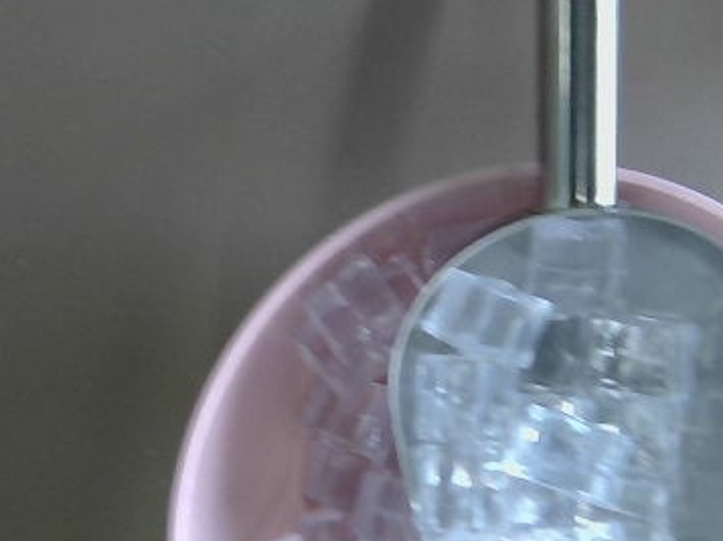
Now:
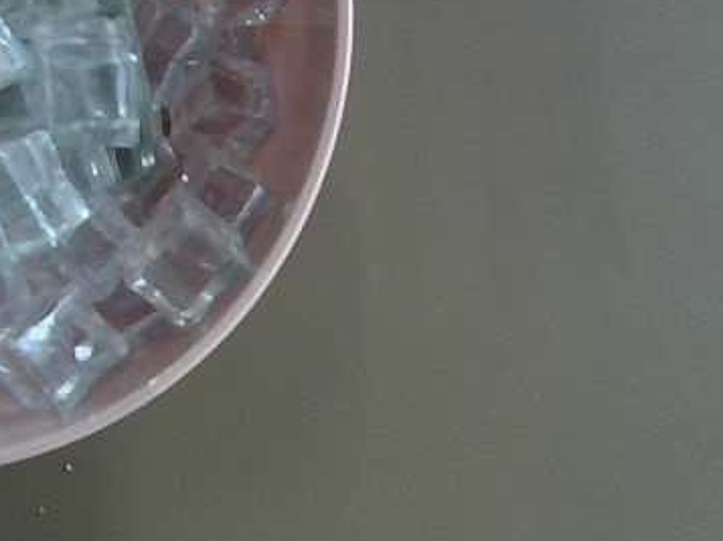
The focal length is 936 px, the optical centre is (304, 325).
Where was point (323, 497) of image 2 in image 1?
out of view
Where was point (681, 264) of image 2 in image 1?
out of view
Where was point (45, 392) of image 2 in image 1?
out of view
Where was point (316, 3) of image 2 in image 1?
out of view
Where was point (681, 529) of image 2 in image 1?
out of view
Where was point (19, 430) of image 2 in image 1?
out of view
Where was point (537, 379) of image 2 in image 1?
out of view
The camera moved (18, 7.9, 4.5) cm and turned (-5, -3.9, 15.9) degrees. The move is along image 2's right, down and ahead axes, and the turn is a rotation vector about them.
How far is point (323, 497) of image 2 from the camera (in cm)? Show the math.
In image 1: out of view, so can't triangulate
Estimated depth ≈ 30.3 cm
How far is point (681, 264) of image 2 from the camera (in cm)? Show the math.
In image 1: out of view, so can't triangulate
Estimated depth ≈ 30.0 cm
